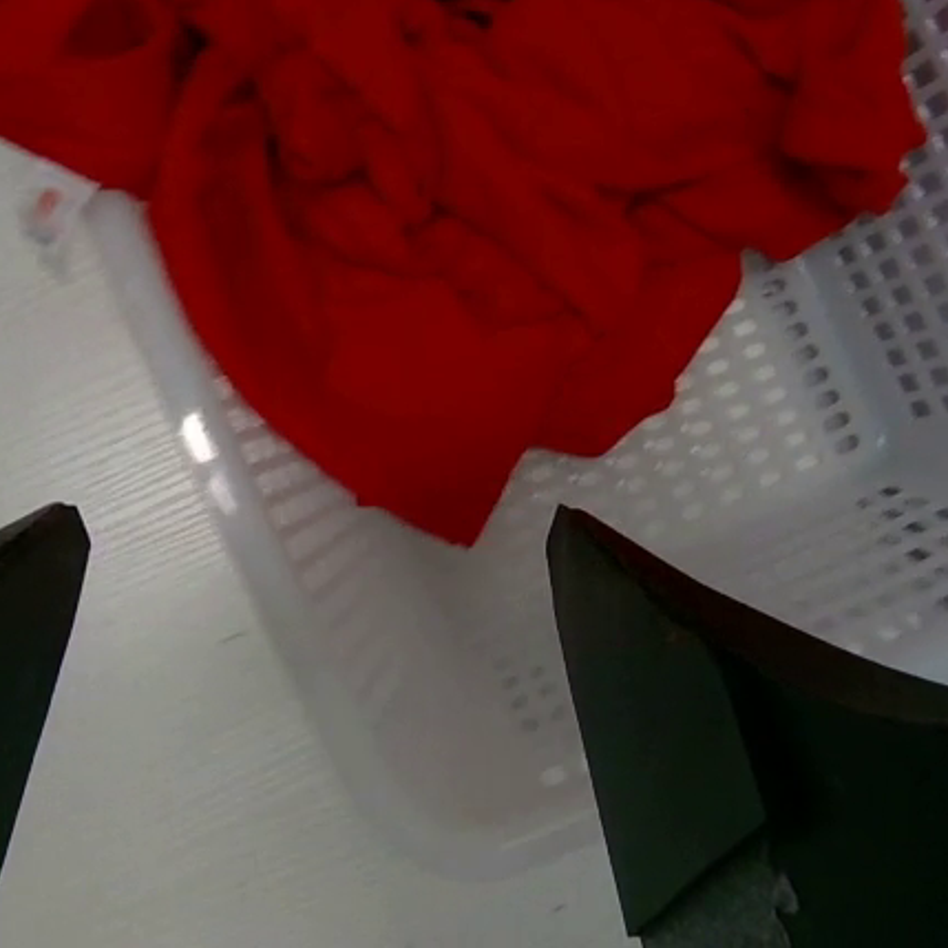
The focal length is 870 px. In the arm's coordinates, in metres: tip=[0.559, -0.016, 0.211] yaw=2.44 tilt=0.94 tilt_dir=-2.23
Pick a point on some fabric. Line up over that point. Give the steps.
Fabric: pixel (462, 142)
Going straight down, the gripper lands at: (357, 504)
Gap right in the image ≈ 0.035 m
Gap up in the image ≈ 0.117 m
Image right, in the arm's axes = (cos(yaw), sin(yaw)) = (cos(2.44), sin(2.44)) = (-0.764, 0.645)
Image up, in the arm's axes = (-sin(yaw), cos(yaw)) = (-0.645, -0.764)
Move = gap right × image right + gap up × image up = 0.035 × (-0.764, 0.645) + 0.117 × (-0.645, -0.764) = (-0.102, -0.067) m
Goal = tip + move = (0.559, -0.016) + (-0.102, -0.067) = (0.457, -0.083) m
Distance to move = √((-0.102)² + (-0.067)²) = 0.122 m
Lined up already (within 0.02 m)? 0.122 ≥ 0.02, so no
